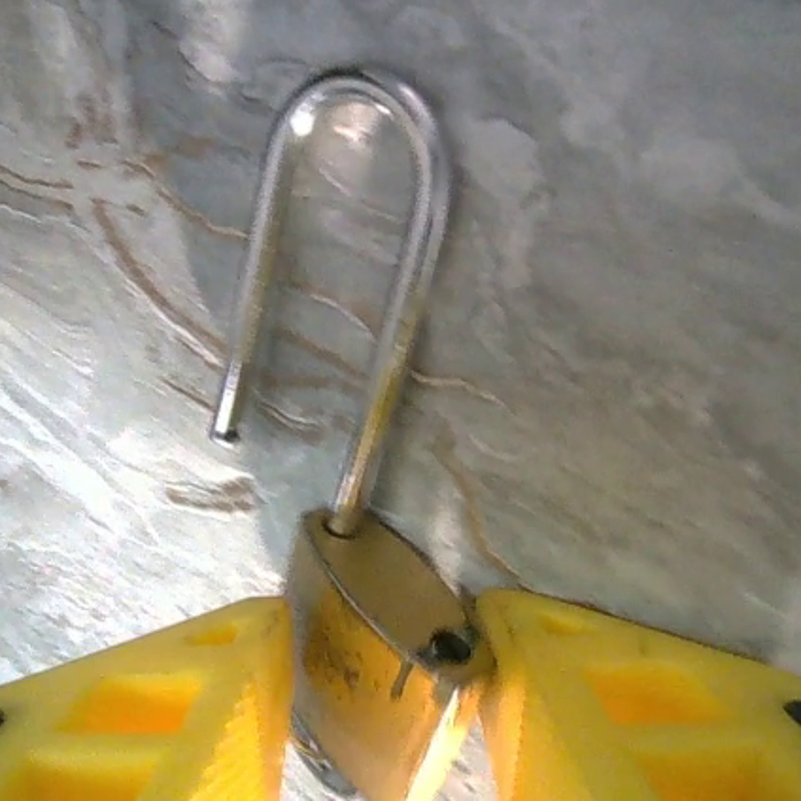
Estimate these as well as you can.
Prompt: Could you work out how far sideways the hand must move to line up with the brass padlock at (367, 650), in cm? Format: JSON Use signs: + is right.
Response: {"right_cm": -0.3}

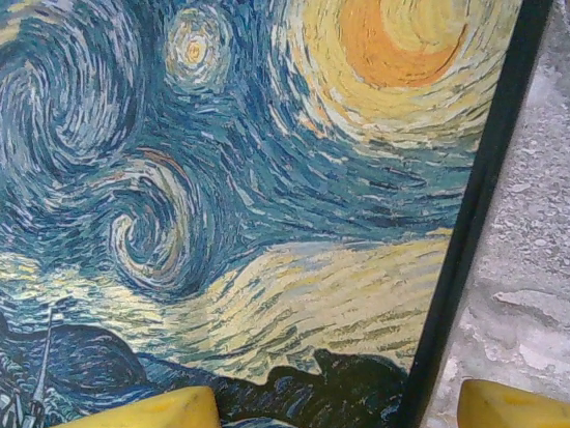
Prompt: Could you work out how far sideways the hand must move to line up with the painted box at (259, 207), in cm? Format: JSON Count right as positive.
Response: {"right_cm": -1.9}

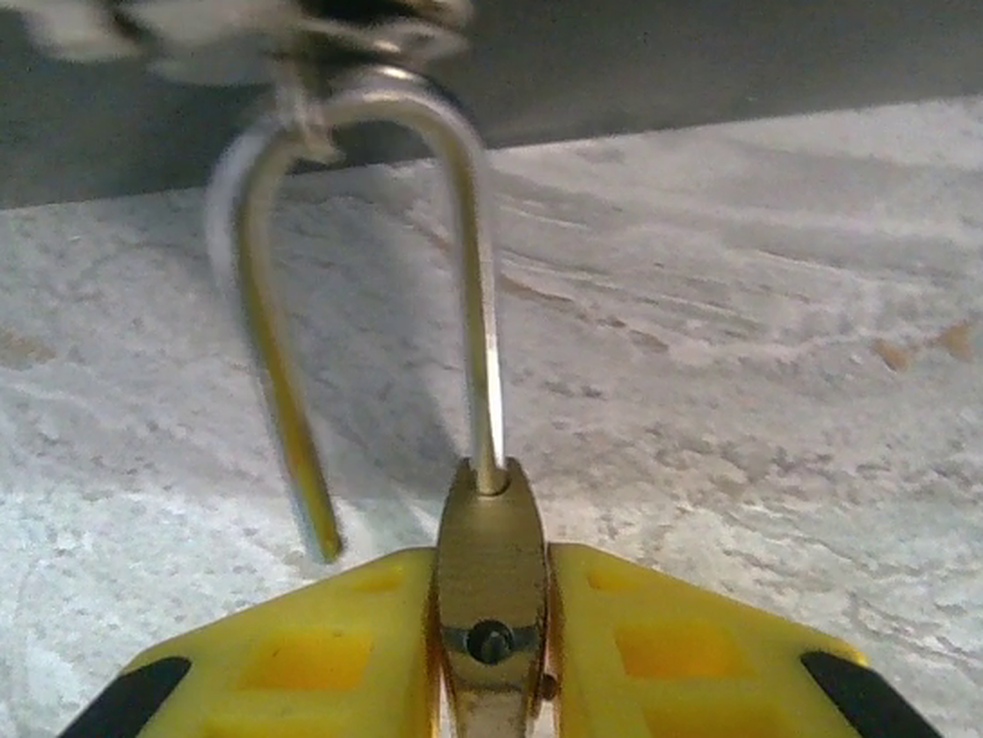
Prompt: Could you work out how far sideways the hand must move to line up with the padlock at (489, 545), in cm? Format: JSON Positive means right.
Response: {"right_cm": 0.1}

